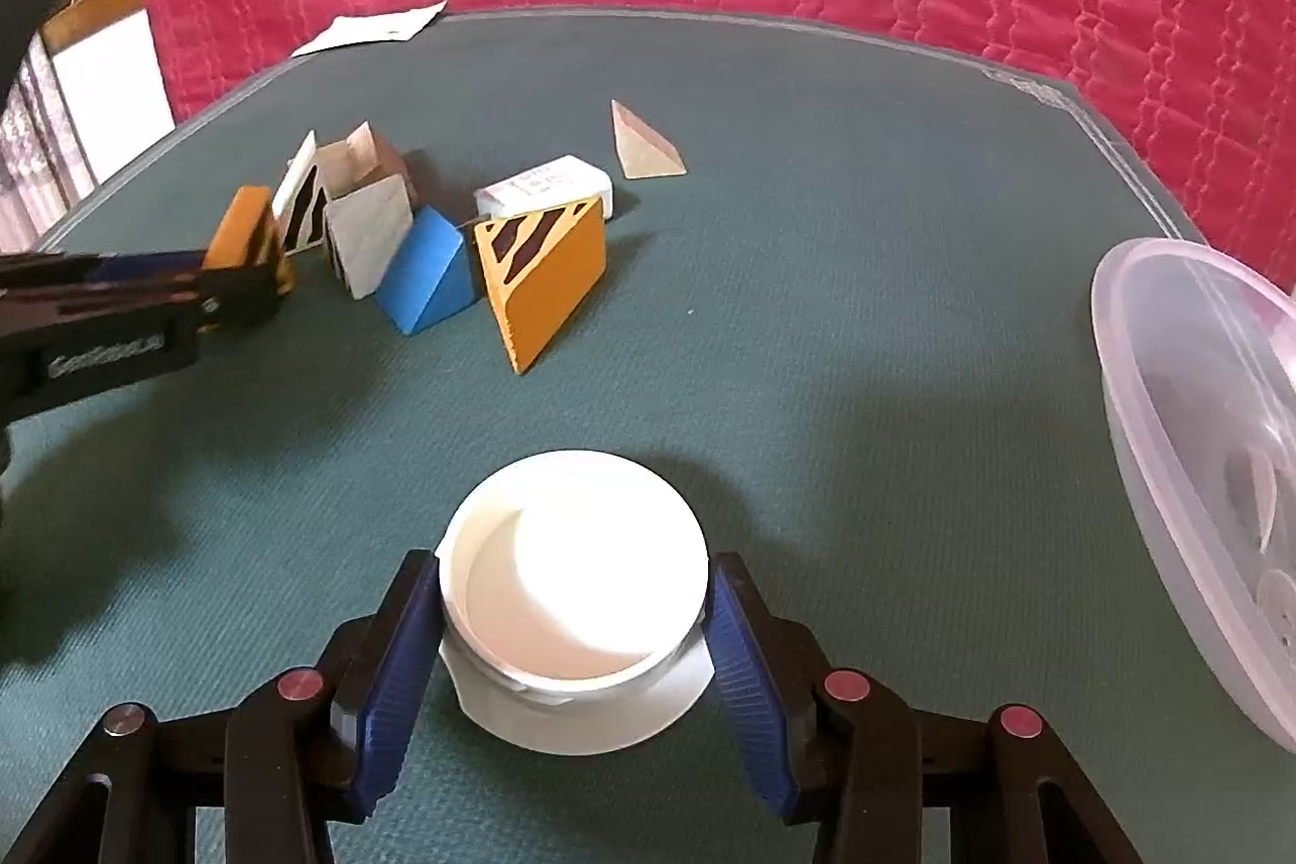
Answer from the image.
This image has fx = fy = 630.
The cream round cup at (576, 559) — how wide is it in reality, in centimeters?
4.9 cm

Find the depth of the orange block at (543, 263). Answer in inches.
6.9 in

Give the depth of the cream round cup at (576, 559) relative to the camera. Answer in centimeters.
11.8 cm

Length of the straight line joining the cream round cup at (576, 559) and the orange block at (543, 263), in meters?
0.090 m

